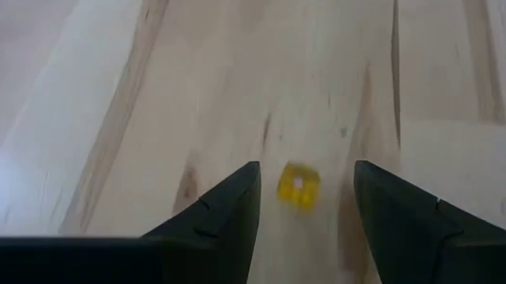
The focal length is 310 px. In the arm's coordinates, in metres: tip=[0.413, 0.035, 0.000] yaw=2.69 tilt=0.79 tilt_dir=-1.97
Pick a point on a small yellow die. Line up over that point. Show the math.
Small yellow die: pixel (298, 185)
Spot straight below the gripper: (309, 181)
Gap right in the picture ≈ -0.004 m
Gap up in the picture ≈ -0.001 m
Picture right, in the arm's axes = (cos(yaw), sin(yaw)) = (cos(2.69), sin(2.69)) = (-0.900, 0.436)
Picture up, in the arm's axes = (-sin(yaw), cos(yaw)) = (-0.436, -0.900)
Move = gap right · picture right + gap up · picture up = -0.004 · (-0.900, 0.436) + (-0.001) · (-0.436, -0.900) = (0.004, -0.001) m
New position = tip + move = (0.413, 0.035) + (0.004, -0.001) = (0.417, 0.034) m
Length of the move = √(0.004² + (-0.001)²) = 0.004 m
Already lined up (within 0.02 m)? 0.004 < 0.02, so yes
